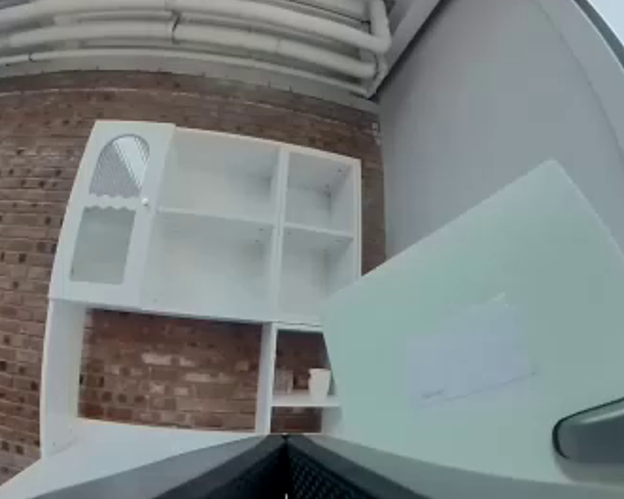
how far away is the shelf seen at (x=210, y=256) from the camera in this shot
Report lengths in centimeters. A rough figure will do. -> about 109cm
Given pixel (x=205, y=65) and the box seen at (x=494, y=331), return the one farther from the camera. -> pixel (x=205, y=65)
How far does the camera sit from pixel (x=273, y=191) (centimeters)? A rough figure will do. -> about 109cm
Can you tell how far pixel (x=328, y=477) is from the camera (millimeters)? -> about 67mm
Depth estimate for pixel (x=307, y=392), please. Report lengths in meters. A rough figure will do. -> about 0.99m
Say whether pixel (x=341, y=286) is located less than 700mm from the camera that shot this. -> no
